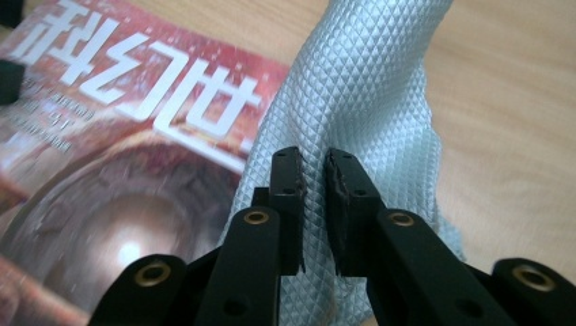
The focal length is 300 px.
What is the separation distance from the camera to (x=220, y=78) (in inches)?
5.84

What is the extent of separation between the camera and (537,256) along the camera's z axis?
126 mm

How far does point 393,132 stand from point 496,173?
0.055 meters

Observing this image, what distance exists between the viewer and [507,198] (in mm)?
133

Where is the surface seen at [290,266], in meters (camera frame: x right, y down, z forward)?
(0.001, 0.027, 0.076)

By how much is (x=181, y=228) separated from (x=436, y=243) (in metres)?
0.101

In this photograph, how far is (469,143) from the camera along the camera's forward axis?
0.140 m

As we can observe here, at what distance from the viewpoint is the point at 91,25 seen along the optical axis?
0.508ft

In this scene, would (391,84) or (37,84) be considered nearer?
(391,84)

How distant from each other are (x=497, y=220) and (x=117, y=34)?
0.206 m

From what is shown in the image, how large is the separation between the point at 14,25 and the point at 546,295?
0.771 feet

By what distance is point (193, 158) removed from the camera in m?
0.135

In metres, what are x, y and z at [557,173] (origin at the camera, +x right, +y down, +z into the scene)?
(0.126, 0.005, 0.137)

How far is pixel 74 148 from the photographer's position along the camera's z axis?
13.4cm

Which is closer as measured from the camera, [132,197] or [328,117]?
[328,117]

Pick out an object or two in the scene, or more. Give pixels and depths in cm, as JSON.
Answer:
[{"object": "cover", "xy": [122, 136], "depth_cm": 13.8}, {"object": "cloth", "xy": [353, 82], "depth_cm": 9.6}]

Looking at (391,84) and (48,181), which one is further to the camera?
(48,181)

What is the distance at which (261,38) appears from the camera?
6.12 inches
